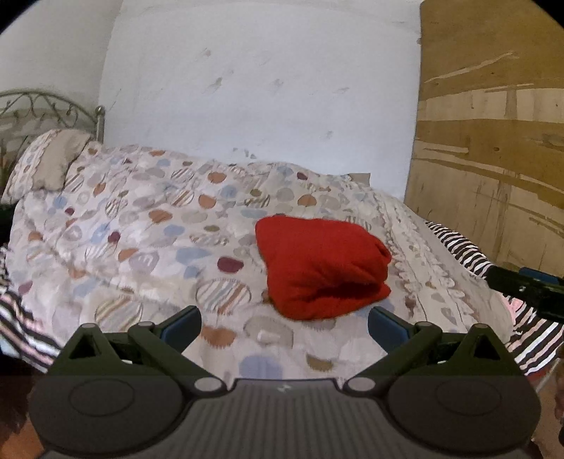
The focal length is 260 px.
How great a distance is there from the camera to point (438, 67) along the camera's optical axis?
1.173 meters

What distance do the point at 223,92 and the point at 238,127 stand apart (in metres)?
0.278

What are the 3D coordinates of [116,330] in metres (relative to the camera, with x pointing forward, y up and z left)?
(0.286, -0.115, 0.227)

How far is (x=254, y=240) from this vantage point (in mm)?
580

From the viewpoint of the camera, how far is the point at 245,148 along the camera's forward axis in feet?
5.392

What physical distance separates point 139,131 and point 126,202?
1.352 m

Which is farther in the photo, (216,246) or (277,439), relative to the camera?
(216,246)

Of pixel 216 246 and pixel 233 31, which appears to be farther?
pixel 233 31

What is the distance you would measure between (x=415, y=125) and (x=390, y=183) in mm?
476

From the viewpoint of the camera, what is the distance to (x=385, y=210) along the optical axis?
849 mm

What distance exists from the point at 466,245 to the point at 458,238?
0.198ft

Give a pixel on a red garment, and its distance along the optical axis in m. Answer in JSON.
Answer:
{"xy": [322, 264], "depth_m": 0.332}

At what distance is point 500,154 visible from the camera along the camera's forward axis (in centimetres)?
79.2

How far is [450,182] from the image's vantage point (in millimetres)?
1199

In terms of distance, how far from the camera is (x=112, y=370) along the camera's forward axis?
5.6 cm

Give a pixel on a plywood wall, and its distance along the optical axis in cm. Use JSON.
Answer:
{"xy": [493, 159], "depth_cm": 84.1}

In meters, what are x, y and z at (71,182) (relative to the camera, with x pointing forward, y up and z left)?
(0.655, 0.216, 0.734)

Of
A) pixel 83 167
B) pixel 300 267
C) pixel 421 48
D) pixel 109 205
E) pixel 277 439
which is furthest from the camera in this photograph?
pixel 421 48

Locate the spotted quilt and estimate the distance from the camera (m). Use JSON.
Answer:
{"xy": [141, 226], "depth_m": 0.555}

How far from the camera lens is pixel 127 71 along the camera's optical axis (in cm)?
137.7
